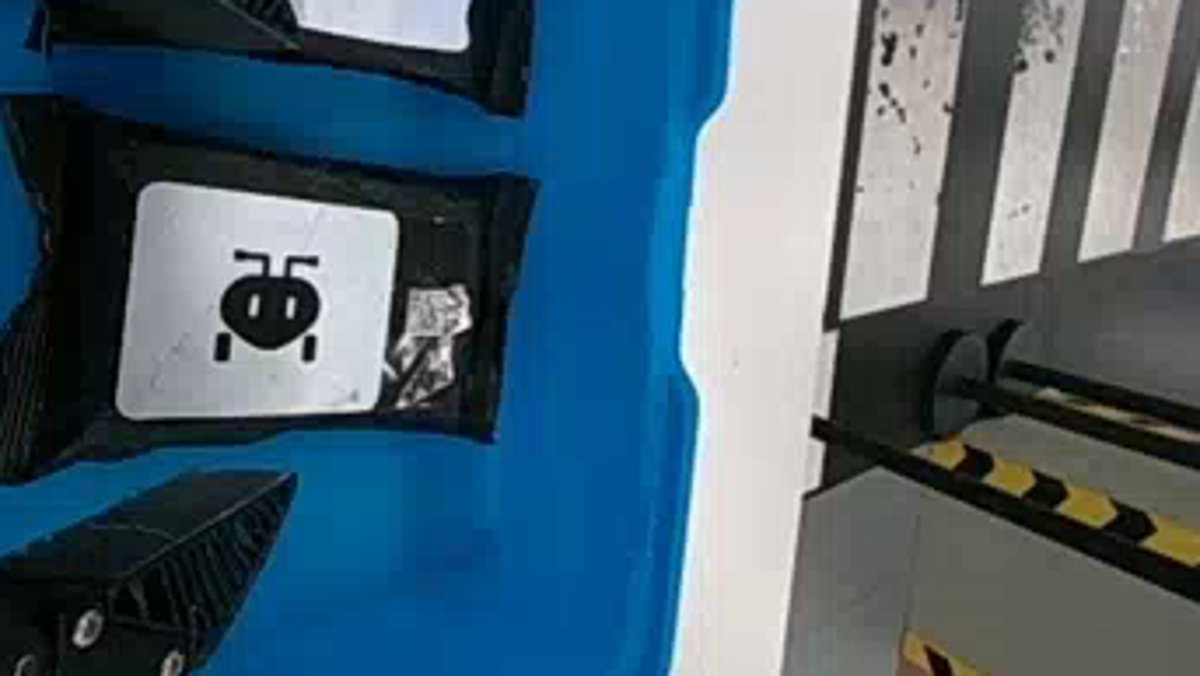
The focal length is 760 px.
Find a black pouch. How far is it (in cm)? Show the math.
Location: (274, 292)
Opposite edges: (30, 291), (501, 332)
Span in the image = √((501 - 30)² + (332 - 291)²) = 473 px
Actual span ≈ 12.5 cm
Depth = focal length × actual span / span in the image = 760 × 12.5 / 473 = 20.1 cm
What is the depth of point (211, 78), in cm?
19.9
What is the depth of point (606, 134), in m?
0.23
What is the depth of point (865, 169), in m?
1.75
